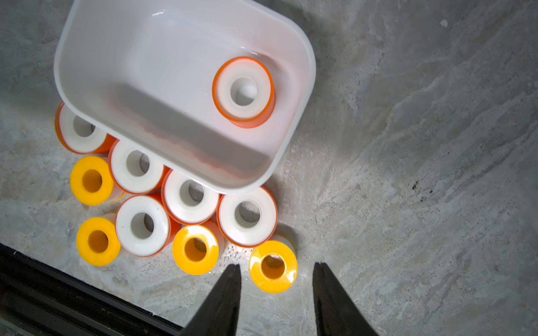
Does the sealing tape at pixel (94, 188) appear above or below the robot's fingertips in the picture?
The sealing tape at pixel (94, 188) appears above the robot's fingertips in the picture.
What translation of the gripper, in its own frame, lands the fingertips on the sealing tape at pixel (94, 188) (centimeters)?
The TCP reaches the sealing tape at pixel (94, 188) after a tool-frame translation of 22.9 cm left, 4.4 cm down and 13.9 cm forward.
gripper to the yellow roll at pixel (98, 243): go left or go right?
Left, as far as I can tell.
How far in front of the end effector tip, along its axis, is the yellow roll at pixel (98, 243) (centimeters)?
11.2 cm forward.
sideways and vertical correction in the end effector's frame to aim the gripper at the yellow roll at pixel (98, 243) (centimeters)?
The alignment correction needed for the yellow roll at pixel (98, 243) in the tool frame is 22.6 cm left and 10.4 cm down.
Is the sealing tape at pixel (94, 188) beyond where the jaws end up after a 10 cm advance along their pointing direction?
yes
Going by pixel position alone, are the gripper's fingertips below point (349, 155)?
Yes.
